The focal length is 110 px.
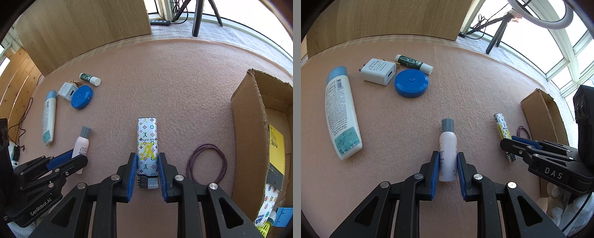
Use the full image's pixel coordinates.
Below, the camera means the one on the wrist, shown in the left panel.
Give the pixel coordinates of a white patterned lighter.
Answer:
[147,131]

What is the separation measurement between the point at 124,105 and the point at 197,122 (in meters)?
0.105

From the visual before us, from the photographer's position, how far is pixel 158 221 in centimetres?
10.3

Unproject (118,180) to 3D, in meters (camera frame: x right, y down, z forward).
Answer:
(-0.020, 0.039, 0.074)

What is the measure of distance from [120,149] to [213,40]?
1.028 feet

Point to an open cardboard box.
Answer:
(245, 128)

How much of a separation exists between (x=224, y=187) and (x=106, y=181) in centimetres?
13.0

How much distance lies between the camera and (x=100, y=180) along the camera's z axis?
0.135 m

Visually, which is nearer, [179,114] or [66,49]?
[179,114]

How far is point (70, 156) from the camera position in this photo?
140mm

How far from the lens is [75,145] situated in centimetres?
13.9

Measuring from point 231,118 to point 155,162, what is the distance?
116mm

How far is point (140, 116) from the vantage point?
0.151 m

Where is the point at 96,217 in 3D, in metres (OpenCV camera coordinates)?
(-0.027, 0.048, 0.041)

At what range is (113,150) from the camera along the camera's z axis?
0.474 feet

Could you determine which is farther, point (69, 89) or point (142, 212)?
point (69, 89)

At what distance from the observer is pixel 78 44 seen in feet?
0.800

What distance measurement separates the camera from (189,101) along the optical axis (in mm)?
142

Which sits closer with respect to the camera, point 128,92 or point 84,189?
point 84,189
